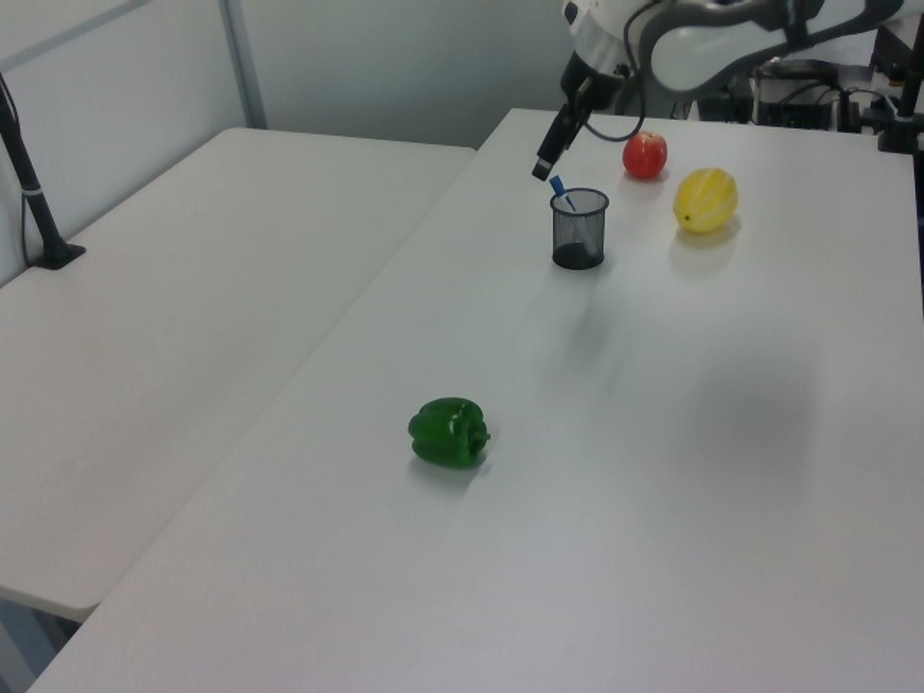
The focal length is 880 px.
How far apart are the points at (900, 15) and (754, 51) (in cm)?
13.5
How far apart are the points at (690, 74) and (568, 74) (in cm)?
21.1
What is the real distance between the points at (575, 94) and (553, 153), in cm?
7.7
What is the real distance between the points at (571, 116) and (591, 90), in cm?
4.2
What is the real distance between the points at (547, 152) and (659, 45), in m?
0.232
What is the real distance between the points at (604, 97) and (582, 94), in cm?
2.7
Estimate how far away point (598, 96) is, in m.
1.079
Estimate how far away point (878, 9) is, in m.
0.837
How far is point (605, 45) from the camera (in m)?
1.025
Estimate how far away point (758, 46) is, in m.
0.886
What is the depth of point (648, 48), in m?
0.932
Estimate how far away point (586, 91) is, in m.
1.078
